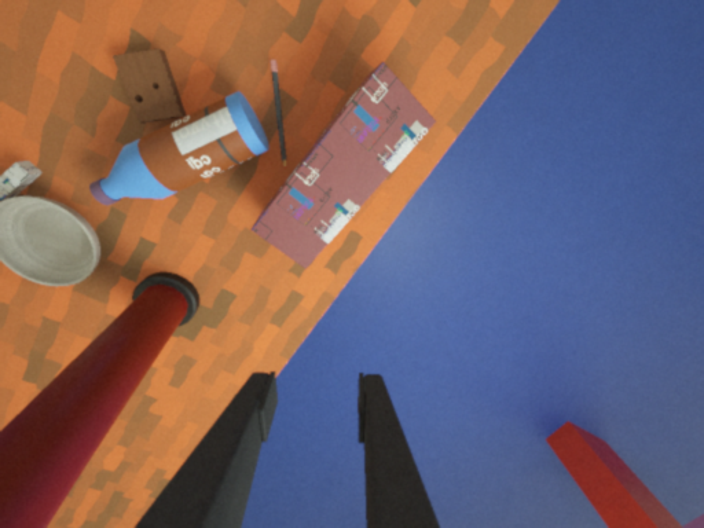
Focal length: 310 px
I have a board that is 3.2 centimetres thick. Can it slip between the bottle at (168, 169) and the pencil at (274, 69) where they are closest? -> no
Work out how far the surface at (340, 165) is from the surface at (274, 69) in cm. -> 14.7 centimetres
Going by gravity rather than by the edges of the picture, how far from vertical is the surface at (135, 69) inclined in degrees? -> 90°
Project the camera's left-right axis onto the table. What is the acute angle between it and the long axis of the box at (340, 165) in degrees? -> 48°
